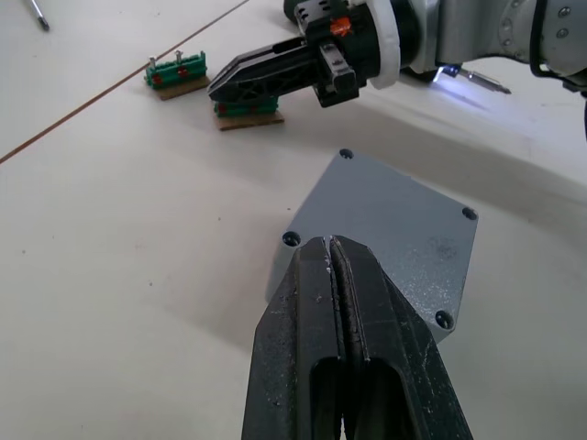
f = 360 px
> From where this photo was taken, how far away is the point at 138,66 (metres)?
I'd estimate 0.288m.
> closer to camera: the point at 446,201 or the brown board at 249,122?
The closer one is the point at 446,201.
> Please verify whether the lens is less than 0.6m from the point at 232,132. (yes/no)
yes
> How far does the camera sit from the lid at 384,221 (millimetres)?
157mm, roughly.
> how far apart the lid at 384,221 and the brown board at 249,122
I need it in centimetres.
I get 14.7cm.
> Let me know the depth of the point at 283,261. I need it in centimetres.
About 14.5cm from the camera.
